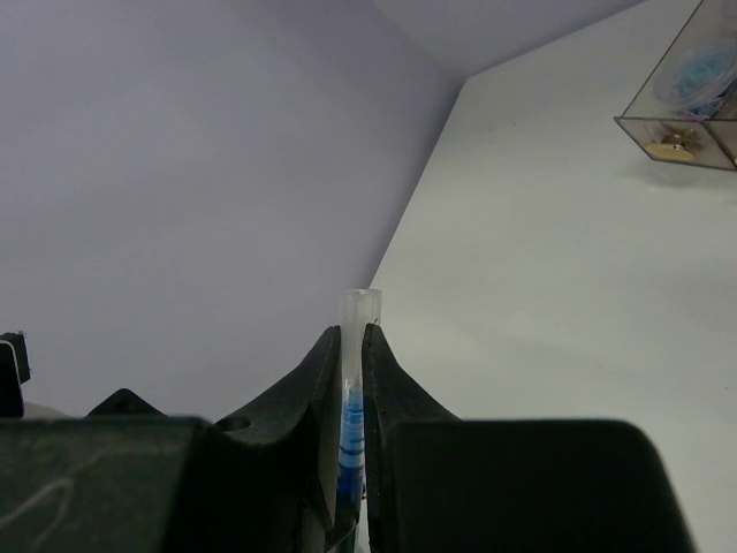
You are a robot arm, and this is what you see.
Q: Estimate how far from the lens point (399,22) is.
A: Around 74.9 cm.
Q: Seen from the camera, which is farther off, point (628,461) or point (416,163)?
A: The more distant is point (416,163).
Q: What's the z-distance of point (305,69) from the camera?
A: The depth is 68.8 cm.
